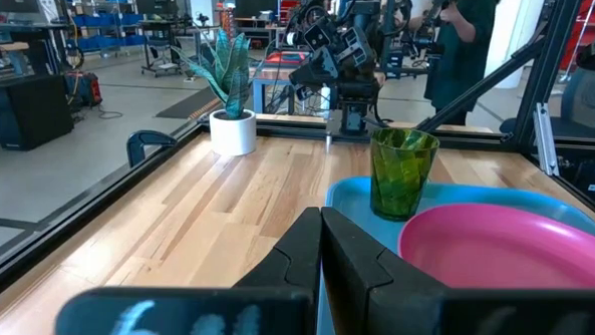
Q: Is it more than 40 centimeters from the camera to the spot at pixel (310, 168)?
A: Yes
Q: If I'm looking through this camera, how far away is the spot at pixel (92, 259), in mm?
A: Depth: 378 millimeters.
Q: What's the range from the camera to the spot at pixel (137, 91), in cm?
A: About 458.9 centimeters from the camera.
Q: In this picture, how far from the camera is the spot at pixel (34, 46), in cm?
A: It's roughly 314.5 centimeters from the lens.
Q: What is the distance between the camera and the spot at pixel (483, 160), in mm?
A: The spot at pixel (483, 160) sits about 676 millimeters away.
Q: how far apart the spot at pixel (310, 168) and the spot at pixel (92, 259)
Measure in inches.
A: That's roughly 15.0 inches.
